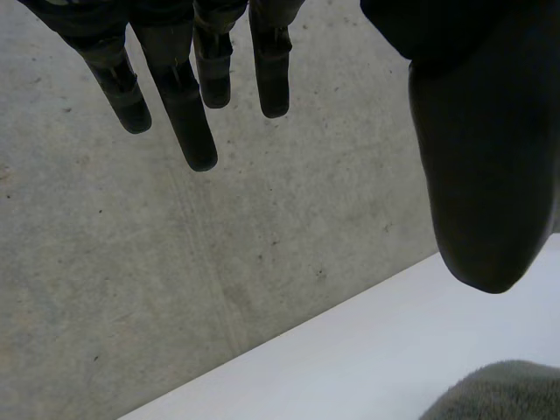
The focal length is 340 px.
How far does the point at 254,81 sit from the point at 98,285? Measure in centimetres.
Answer: Close to 47.3 centimetres.
Could you tell me how far apart the point at 413,332 and the point at 217,297 really are? Measure in centimetres.
Answer: Just about 33.1 centimetres.
In this image, is the point at 98,285 over 70 centimetres away from the camera? (yes/no)
Answer: no
How distant is the point at 96,299 from the point at 423,258? Measure in centimetres.
Answer: Approximately 69.8 centimetres.
The point at 413,332 and the point at 254,81: which is further from the camera?
Answer: Probably the point at 254,81.
Is the point at 217,297 set back farther from the camera than the point at 423,258? (yes/no)
Answer: no
